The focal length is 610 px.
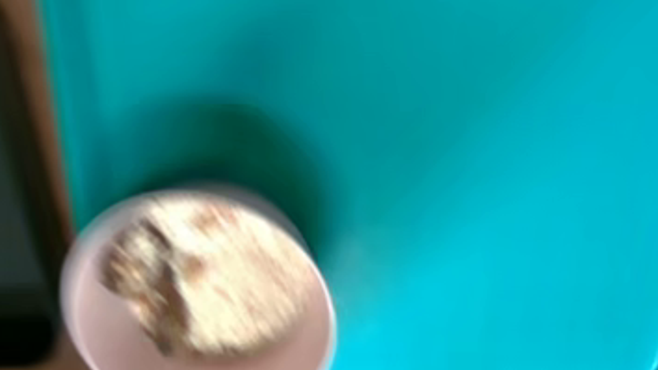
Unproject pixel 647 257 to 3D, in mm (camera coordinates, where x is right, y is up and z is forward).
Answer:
(150, -35, 304)

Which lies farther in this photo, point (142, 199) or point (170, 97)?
point (170, 97)

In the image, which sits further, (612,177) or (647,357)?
(647,357)

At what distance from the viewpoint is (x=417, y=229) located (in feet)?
0.973

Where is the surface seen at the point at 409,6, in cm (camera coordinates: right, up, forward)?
(3.3, 7.5, 26.1)

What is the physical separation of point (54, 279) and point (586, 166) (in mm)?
267

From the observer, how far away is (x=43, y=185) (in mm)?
287

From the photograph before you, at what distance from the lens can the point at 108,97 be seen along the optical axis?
272mm

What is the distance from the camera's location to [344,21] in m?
0.262

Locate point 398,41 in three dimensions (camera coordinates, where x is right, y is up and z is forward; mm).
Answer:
(29, 61, 265)

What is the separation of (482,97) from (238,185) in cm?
11.7

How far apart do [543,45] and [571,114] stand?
3.4 centimetres

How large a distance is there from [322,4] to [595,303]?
0.198 m

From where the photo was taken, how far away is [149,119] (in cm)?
27.6

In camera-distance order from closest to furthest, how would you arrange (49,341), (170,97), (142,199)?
(142,199) < (170,97) < (49,341)

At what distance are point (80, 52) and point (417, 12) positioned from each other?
0.148 meters

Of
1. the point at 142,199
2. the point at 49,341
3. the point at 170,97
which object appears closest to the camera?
the point at 142,199

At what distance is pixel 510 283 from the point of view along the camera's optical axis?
0.308 metres

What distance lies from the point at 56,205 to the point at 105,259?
49mm

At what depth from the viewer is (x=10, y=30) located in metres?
0.263

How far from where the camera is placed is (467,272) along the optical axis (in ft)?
1.003

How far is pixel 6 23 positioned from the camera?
0.262 meters
